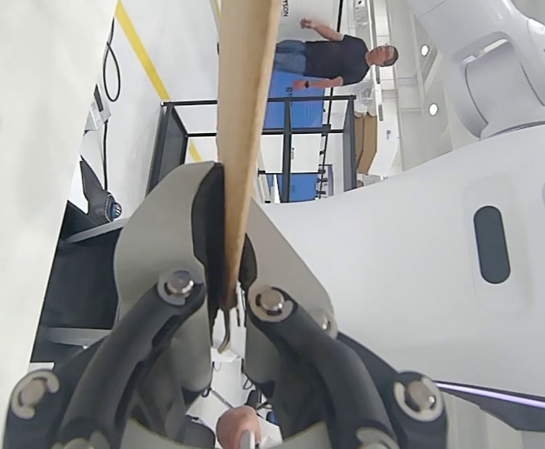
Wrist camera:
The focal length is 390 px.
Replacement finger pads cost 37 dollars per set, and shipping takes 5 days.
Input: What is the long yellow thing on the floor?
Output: A painted or taped line
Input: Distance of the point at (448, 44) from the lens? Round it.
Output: approximately 49 cm
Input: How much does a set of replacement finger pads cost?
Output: 37 dollars
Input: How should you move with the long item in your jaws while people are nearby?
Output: Slowly, keeping it clear of people
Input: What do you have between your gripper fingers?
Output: A long, light-brown wooden-looking piece
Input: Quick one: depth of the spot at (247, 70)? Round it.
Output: approximately 8 cm
